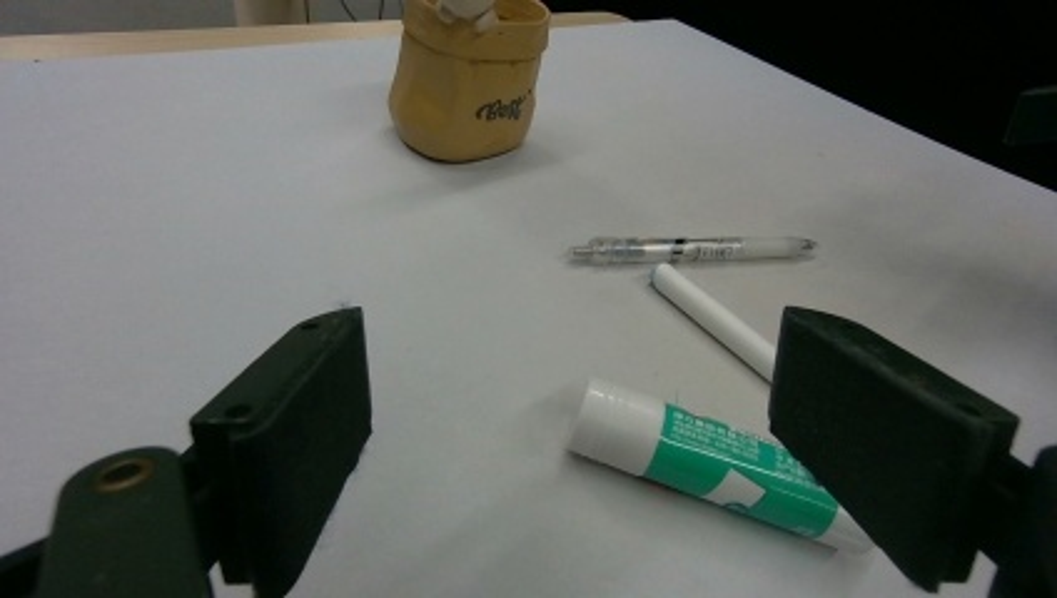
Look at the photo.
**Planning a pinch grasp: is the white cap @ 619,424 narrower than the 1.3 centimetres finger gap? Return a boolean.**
False

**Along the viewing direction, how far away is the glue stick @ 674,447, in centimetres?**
Roughly 16.7 centimetres.

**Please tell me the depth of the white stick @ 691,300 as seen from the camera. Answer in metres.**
I'd estimate 0.241 metres.

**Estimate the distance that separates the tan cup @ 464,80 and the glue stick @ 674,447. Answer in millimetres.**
About 214 millimetres apart.

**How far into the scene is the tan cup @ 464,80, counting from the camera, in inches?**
Roughly 11.2 inches from the viewpoint.

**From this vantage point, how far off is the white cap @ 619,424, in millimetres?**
I'd estimate 169 millimetres.

